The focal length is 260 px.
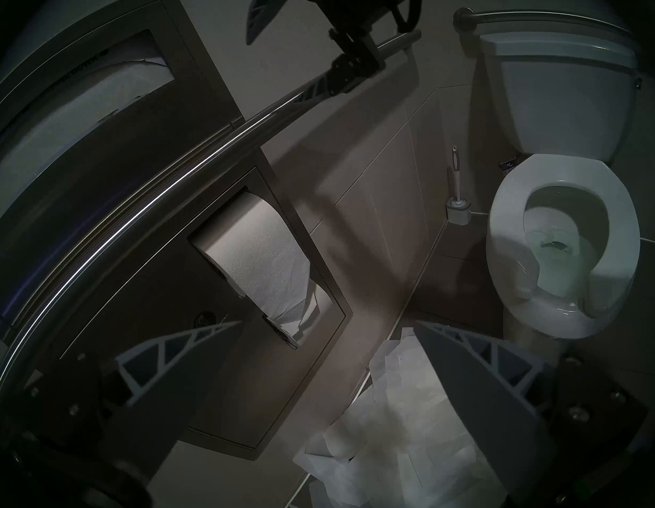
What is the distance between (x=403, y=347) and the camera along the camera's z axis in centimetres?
87.5

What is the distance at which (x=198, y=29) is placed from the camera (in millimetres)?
295

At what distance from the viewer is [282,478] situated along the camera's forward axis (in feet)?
2.101

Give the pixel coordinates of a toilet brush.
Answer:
(457, 201)

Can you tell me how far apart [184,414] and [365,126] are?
0.683 metres

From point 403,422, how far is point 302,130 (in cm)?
80.3

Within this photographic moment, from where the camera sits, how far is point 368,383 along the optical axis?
0.874m

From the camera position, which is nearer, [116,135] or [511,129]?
[116,135]

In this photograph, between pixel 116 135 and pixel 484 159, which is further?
pixel 484 159

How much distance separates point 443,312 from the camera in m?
0.962

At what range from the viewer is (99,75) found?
230 millimetres

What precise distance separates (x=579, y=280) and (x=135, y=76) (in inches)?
39.91

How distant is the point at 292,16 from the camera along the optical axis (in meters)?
0.401

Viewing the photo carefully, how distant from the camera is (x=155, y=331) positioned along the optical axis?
1.104ft

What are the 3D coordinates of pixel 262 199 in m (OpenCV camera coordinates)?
(-0.110, -0.093, 0.433)

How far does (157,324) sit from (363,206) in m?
0.539

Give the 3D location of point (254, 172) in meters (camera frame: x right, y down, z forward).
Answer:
(-0.118, -0.133, 0.412)

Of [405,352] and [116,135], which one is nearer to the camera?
[116,135]
